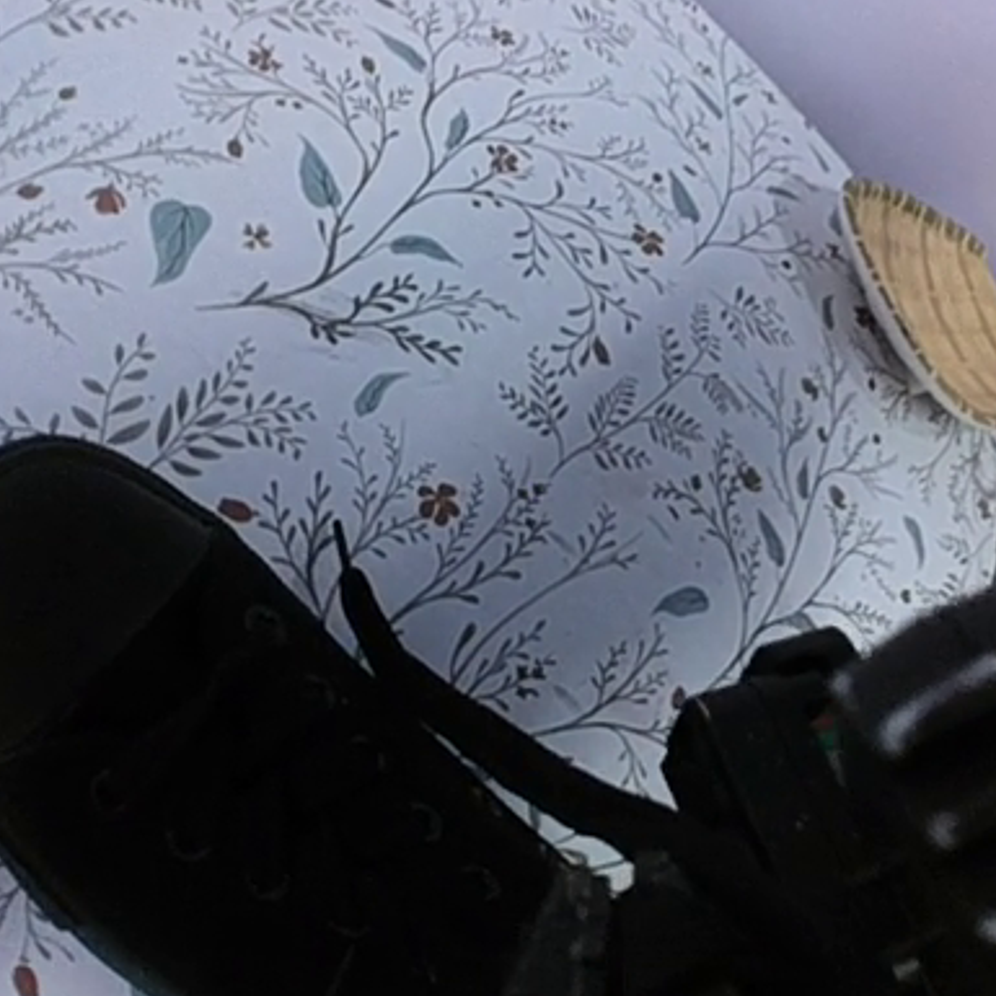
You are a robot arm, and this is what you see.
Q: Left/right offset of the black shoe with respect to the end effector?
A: left by 73mm
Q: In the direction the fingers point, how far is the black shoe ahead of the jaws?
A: 38mm
